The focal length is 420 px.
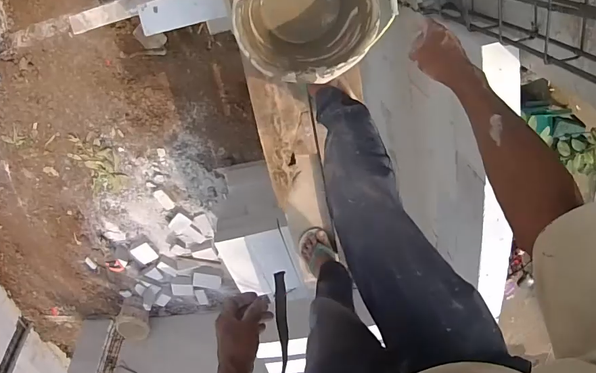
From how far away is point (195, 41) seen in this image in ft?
8.419

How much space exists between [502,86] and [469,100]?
0.446 meters

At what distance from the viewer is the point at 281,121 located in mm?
1081

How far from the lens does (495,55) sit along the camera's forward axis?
2.559 feet

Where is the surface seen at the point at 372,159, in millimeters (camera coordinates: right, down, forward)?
(123, -44, 688)

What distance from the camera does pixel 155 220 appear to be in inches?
130.82

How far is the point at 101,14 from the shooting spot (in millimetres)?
1696

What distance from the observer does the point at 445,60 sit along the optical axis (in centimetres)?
52.9

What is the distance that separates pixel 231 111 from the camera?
284.0cm

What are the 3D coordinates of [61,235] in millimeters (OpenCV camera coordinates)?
(-2178, 551, 3426)

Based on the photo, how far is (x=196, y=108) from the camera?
9.186 feet

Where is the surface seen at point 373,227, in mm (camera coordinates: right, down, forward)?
(103, 58, 574)

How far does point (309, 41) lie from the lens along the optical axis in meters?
0.908

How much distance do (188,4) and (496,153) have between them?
942 millimetres

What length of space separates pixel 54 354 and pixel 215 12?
18.611 ft
